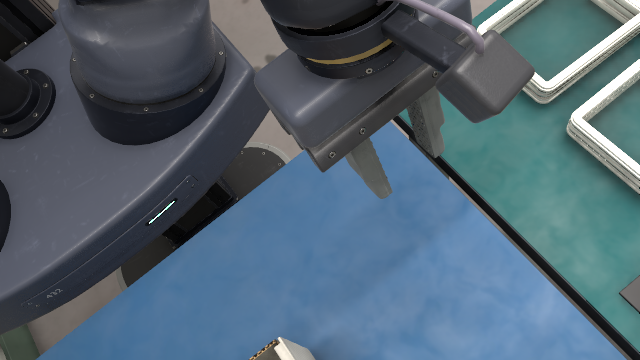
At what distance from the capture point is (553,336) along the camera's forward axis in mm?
477

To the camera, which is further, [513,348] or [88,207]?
[88,207]

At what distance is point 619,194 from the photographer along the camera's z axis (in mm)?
511

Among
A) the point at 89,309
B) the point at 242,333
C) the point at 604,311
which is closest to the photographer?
the point at 604,311

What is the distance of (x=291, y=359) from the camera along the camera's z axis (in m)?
0.42

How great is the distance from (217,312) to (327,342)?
119 millimetres

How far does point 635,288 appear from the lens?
0.47m

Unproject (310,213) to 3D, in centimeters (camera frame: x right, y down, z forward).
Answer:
(-1.0, 3.5, 57.2)

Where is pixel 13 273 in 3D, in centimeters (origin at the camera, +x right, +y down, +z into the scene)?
(-30.4, 9.3, 53.8)

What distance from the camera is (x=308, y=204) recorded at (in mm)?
577

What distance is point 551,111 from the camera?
55.7cm

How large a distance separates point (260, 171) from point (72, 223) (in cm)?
70.3

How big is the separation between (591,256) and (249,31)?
1.43 m

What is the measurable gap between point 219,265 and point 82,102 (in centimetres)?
22.0

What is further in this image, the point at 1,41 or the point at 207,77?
the point at 1,41

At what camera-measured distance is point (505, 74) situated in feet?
0.64

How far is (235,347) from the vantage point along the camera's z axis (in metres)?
0.54

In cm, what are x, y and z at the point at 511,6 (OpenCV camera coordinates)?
(20.5, -18.5, 57.9)

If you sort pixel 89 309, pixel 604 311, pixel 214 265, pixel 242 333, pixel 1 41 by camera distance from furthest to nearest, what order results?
pixel 89 309 > pixel 1 41 > pixel 214 265 > pixel 242 333 > pixel 604 311

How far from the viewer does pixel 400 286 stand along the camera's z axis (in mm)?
522

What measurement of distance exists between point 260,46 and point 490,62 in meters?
1.57

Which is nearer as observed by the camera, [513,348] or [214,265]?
[513,348]

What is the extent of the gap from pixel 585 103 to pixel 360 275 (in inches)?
10.74
